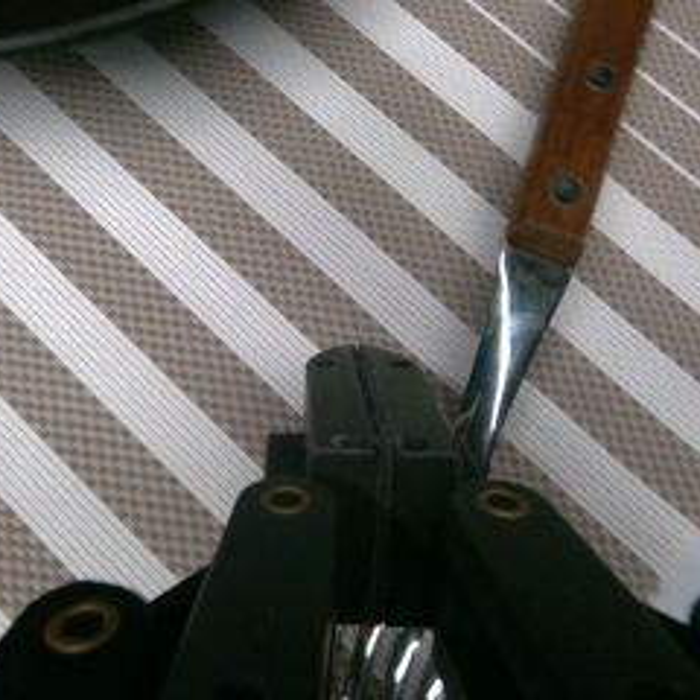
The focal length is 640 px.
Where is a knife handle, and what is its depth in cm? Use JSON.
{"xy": [567, 164], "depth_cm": 10.7}
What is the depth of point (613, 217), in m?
0.129
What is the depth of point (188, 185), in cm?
12.5
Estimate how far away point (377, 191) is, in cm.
12.7
